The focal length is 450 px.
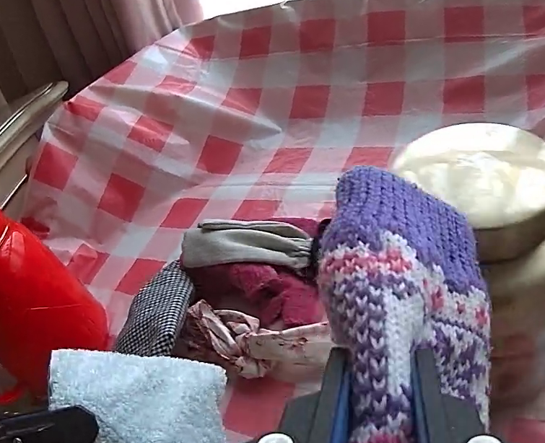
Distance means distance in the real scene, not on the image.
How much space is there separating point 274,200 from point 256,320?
0.201m

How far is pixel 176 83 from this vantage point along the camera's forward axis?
687 mm

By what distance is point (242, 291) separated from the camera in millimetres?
402

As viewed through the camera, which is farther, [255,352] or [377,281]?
[255,352]

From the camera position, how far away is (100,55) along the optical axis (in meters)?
0.750

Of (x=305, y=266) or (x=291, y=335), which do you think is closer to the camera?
(x=291, y=335)

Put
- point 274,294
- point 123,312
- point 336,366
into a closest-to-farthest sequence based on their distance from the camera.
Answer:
point 336,366 → point 274,294 → point 123,312

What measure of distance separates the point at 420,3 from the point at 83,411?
616mm

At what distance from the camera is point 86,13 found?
0.690m

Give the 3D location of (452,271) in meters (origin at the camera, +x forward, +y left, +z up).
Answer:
(0.146, -0.063, -0.018)

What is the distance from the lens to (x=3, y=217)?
1.270 feet

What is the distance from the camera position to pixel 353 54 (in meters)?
0.613

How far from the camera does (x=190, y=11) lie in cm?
78.6

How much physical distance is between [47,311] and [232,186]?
29.8cm

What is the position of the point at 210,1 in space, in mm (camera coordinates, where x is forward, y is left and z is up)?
(785, 140, 422)

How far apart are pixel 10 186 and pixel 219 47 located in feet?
1.370

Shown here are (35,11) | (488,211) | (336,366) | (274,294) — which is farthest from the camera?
(35,11)

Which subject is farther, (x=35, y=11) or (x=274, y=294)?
(x=35, y=11)

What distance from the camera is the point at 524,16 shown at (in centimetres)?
47.8

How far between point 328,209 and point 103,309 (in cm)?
28.7

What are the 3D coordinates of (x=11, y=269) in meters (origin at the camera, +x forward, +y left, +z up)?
(0.369, 0.252, -0.040)

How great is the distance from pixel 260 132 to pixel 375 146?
0.183 meters

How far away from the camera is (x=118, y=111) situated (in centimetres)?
63.0
